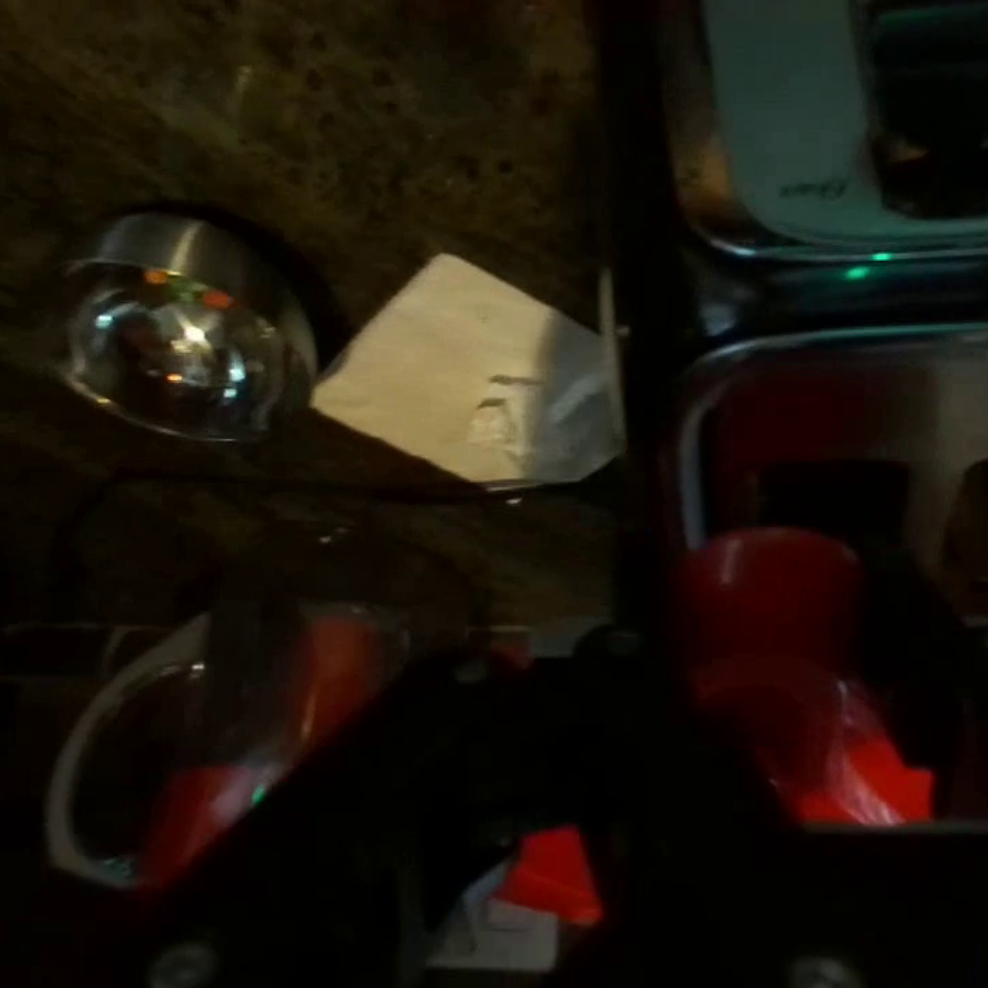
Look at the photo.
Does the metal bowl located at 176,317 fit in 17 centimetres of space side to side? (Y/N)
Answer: Y
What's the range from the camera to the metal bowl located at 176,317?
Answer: 43.3 centimetres
